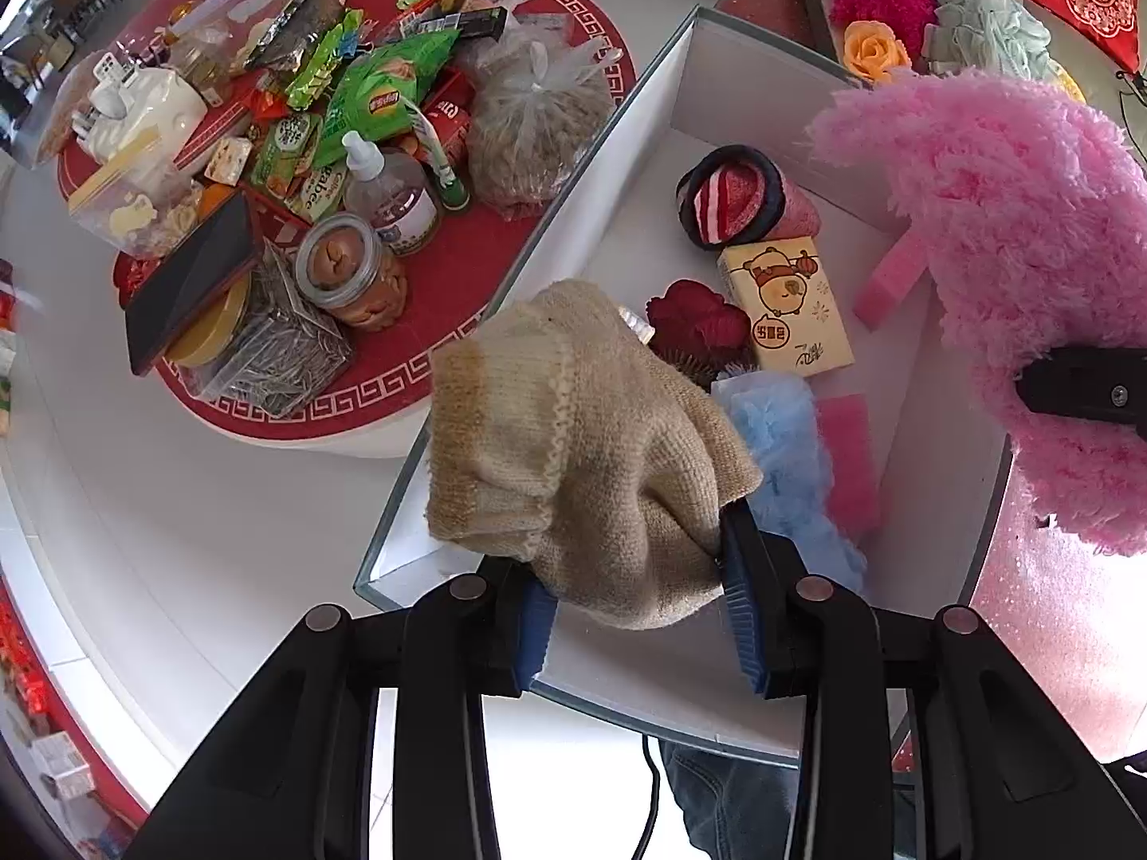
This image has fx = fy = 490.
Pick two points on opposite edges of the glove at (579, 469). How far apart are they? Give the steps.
Physical size ≈ 4.6 cm
Edges: (530, 566), (643, 343)
Size in the image = √((643 - 530)² + (566 - 343)²) = 250 px
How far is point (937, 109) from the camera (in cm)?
9.3
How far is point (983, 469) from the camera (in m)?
0.17
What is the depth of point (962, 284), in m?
0.10
